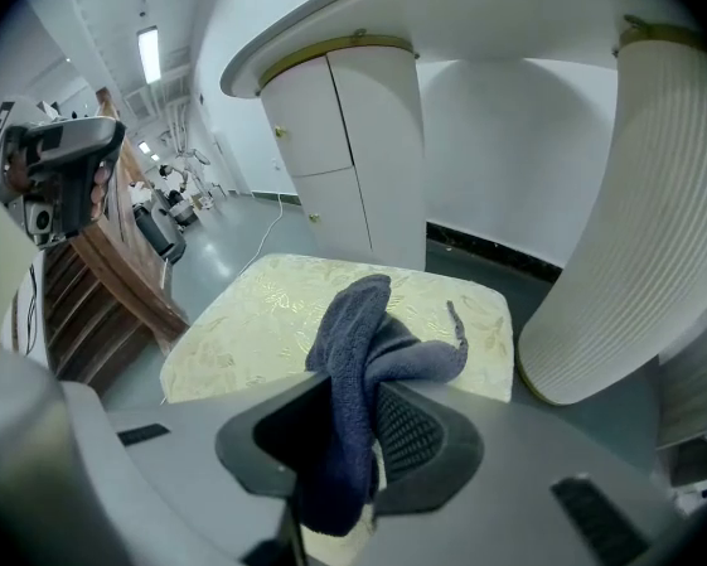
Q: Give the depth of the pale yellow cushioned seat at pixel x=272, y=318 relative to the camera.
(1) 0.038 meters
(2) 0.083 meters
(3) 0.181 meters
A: (3)
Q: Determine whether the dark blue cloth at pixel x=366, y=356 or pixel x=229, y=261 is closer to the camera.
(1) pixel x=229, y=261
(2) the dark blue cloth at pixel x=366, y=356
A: (2)
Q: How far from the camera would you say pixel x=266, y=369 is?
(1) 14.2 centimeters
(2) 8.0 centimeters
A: (1)
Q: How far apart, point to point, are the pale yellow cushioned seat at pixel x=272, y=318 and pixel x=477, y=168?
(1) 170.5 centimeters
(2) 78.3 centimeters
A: (2)
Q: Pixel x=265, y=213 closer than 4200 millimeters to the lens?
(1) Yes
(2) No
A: (1)
